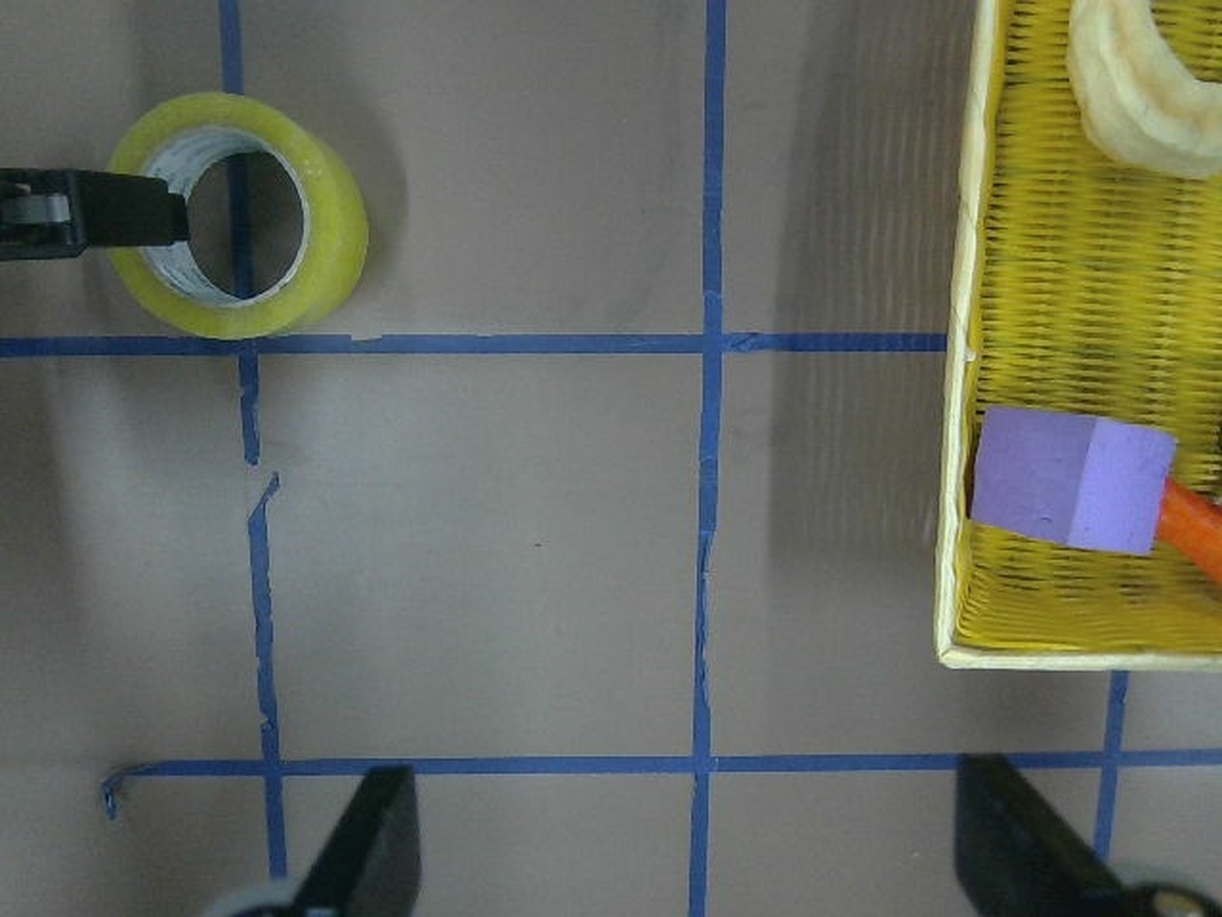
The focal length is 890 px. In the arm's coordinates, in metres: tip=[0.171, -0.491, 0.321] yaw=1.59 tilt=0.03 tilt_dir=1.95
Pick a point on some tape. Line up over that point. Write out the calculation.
Tape: pixel (201, 128)
Spot straight below the gripper: (628, 512)
Offset right in the image ≈ -0.190 m
Offset up in the image ≈ 0.190 m
Image right, in the arm's axes = (cos(yaw), sin(yaw)) = (cos(1.59), sin(1.59)) = (-0.019, 1.000)
Image up, in the arm's axes = (-sin(yaw), cos(yaw)) = (-1.000, -0.019)
Move = offset right * image right + offset up * image up = -0.190 * (-0.019, 1.000) + 0.190 * (-1.000, -0.019) = (-0.186, -0.194) m
Target = tip + move = (0.171, -0.491) + (-0.186, -0.194) = (-0.015, -0.685) m
Length of the move = sqrt((-0.186)^2 + (-0.194)^2) = 0.269 m
Lined up to begin with (within 0.02 m)? 0.269 >= 0.02, so no
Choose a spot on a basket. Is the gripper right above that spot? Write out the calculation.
Basket: pixel (1089, 258)
Spot straight below the gripper: (628, 512)
Offset right in the image ≈ 0.239 m
Offset up in the image ≈ 0.128 m
Image right, in the arm's axes = (cos(yaw), sin(yaw)) = (cos(1.59), sin(1.59)) = (-0.019, 1.000)
Image up, in the arm's axes = (-sin(yaw), cos(yaw)) = (-1.000, -0.019)
Move = offset right * image right + offset up * image up = 0.239 * (-0.019, 1.000) + 0.128 * (-1.000, -0.019) = (-0.133, 0.237) m
Target = tip + move = (0.171, -0.491) + (-0.133, 0.237) = (0.038, -0.254) m
Length of the move = sqrt((-0.133)^2 + 0.237^2) = 0.272 m
Lined up (within 0.02 m)? 0.272 >= 0.02, so no
